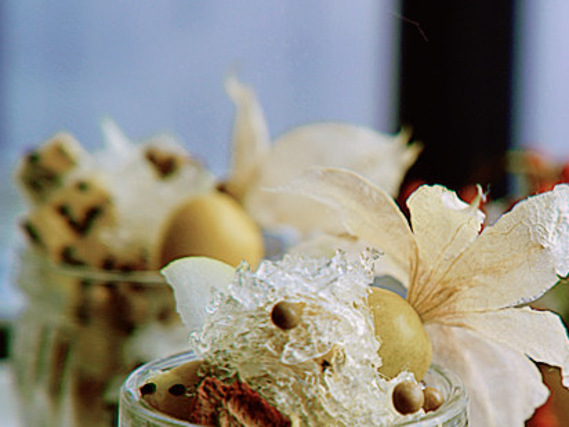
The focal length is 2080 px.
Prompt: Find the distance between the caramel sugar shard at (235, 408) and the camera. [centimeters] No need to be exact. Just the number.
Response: 41

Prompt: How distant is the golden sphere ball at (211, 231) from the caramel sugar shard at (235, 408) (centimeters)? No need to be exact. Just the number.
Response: 9

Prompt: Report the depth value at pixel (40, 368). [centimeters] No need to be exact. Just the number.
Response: 54

